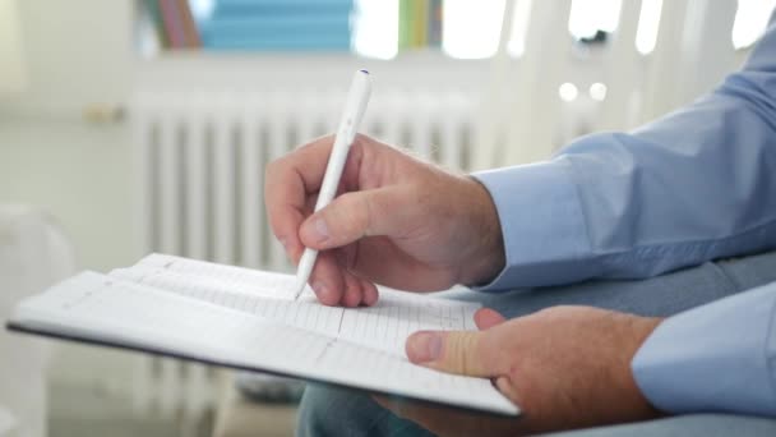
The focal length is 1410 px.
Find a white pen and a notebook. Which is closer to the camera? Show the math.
White pen: at (337, 162), depth ≈ 76.4 cm
Notebook: at (257, 327), depth ≈ 64.8 cm
Depths: 64.8 < 76.4
Answer: notebook
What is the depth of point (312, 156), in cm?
79.3
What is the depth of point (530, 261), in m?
0.80
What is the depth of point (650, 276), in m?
0.82
